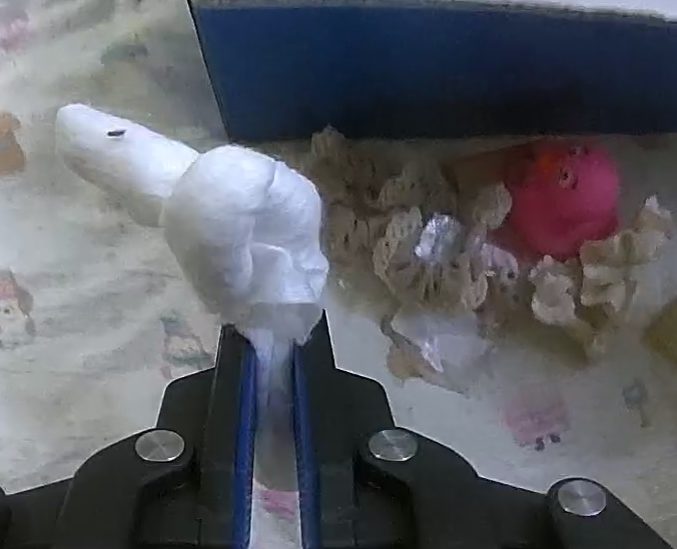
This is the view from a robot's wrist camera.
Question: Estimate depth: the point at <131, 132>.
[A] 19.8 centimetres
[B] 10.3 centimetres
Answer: [B] 10.3 centimetres

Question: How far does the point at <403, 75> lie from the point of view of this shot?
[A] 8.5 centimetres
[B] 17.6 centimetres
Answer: [B] 17.6 centimetres

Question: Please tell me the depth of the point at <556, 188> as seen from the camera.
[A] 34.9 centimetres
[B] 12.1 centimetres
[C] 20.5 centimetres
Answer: [C] 20.5 centimetres

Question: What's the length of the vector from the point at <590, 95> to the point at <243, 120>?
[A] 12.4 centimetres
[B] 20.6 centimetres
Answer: [A] 12.4 centimetres

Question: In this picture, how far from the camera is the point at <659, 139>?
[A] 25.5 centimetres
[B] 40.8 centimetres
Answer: [A] 25.5 centimetres

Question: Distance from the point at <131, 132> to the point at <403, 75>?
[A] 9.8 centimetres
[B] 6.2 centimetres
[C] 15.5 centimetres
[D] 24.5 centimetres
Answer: [A] 9.8 centimetres

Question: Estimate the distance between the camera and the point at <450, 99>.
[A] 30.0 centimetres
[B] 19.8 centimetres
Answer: [B] 19.8 centimetres

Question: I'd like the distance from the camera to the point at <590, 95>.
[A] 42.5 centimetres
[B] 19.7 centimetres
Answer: [B] 19.7 centimetres

